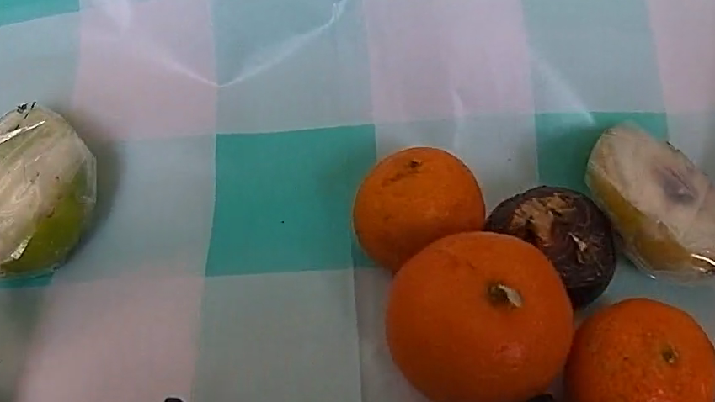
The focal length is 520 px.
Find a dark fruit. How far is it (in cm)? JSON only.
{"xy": [554, 218], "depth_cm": 14.0}
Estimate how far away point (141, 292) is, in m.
0.152
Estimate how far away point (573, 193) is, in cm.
14.6
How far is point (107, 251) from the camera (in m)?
0.161
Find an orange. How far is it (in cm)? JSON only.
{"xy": [479, 309], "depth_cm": 10.7}
